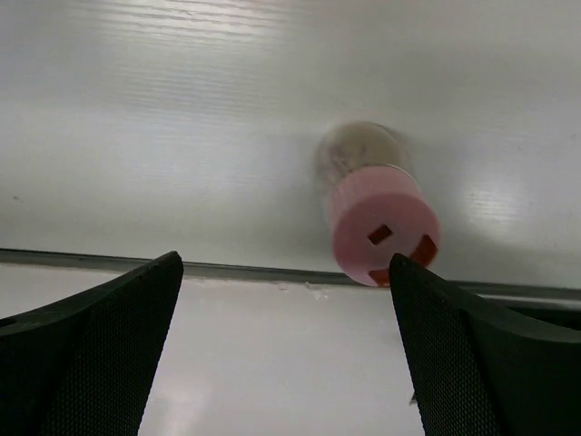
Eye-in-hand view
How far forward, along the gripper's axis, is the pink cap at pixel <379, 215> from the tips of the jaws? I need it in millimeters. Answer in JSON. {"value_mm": 12}
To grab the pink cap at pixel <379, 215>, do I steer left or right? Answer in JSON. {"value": "right"}
